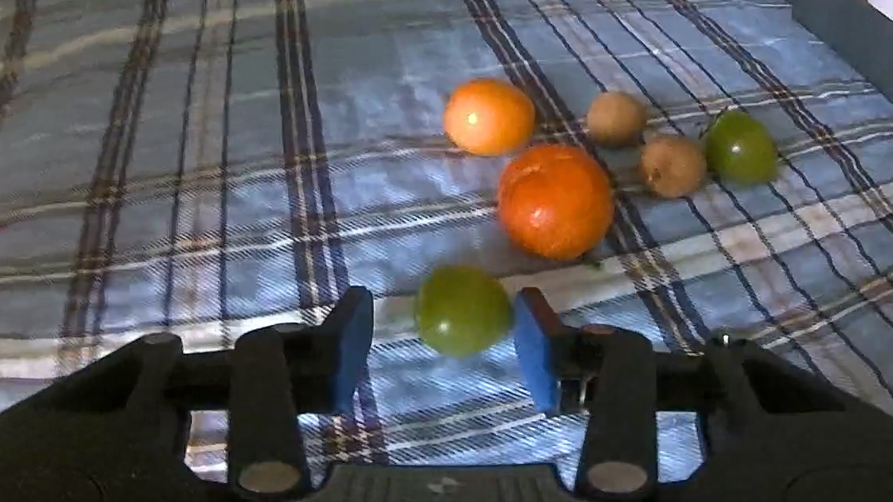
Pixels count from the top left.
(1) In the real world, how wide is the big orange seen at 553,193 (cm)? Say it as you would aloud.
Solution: Four centimetres.
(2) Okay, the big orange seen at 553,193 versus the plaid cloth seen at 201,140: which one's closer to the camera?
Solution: The big orange.
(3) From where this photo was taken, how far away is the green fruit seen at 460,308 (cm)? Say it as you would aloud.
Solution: Sixteen centimetres.
